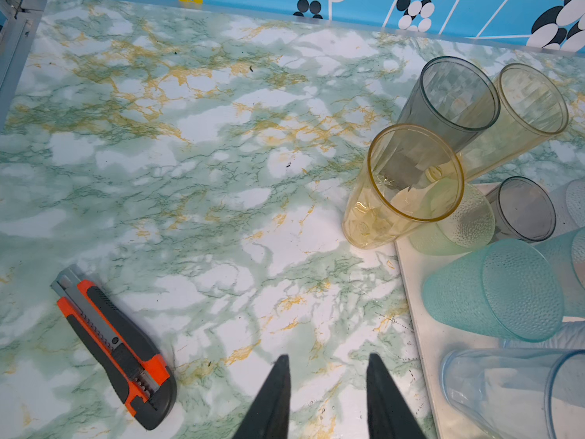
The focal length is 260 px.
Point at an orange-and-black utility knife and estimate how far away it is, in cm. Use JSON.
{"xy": [140, 376], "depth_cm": 23.9}
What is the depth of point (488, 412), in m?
0.218
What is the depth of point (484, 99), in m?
0.267
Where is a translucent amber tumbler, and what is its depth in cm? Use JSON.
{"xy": [424, 180], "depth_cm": 26.3}
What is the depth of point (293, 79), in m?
0.396
